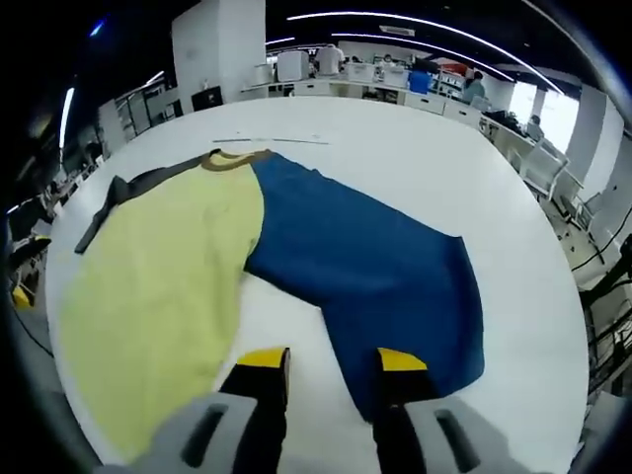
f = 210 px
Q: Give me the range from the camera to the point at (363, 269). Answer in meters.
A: 0.155 meters from the camera.
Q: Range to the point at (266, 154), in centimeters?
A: 28.7 centimeters from the camera.
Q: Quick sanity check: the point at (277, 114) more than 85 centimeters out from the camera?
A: no
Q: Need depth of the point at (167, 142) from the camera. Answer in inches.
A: Estimated at 18.8 inches.
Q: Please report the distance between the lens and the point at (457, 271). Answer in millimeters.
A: It's roughly 149 millimeters from the lens.
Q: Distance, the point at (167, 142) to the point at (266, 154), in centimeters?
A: It's about 54.3 centimeters.
